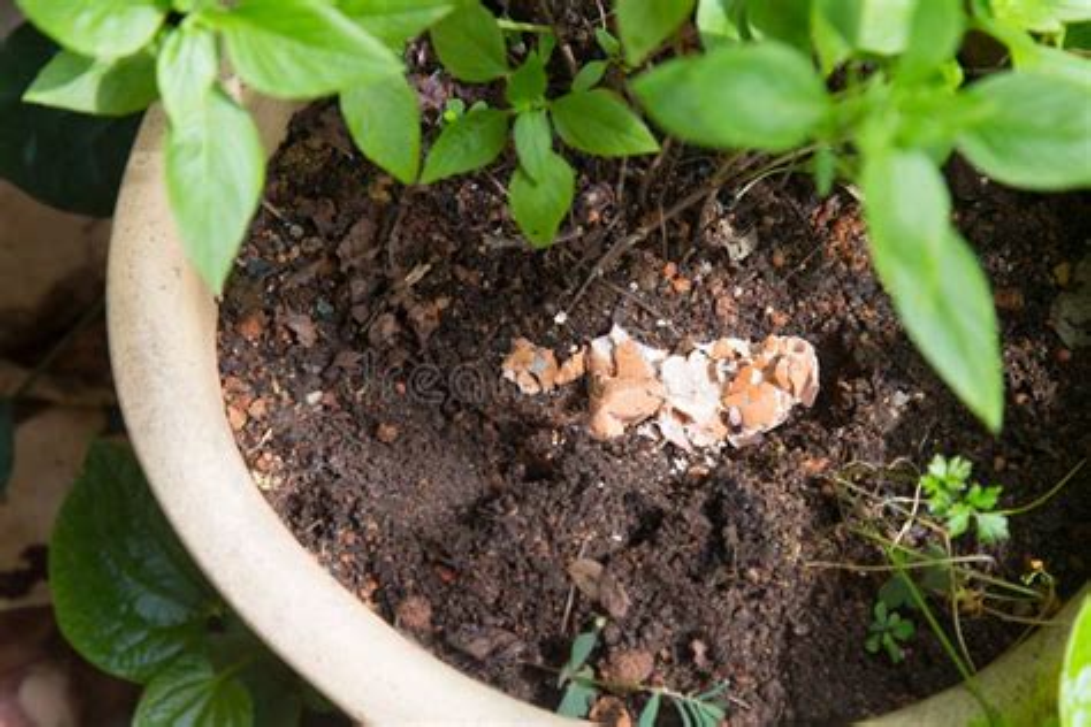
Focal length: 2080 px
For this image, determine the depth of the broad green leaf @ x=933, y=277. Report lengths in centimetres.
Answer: The depth is 46.7 centimetres.
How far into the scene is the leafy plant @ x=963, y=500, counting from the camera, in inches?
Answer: It's 25.6 inches away.
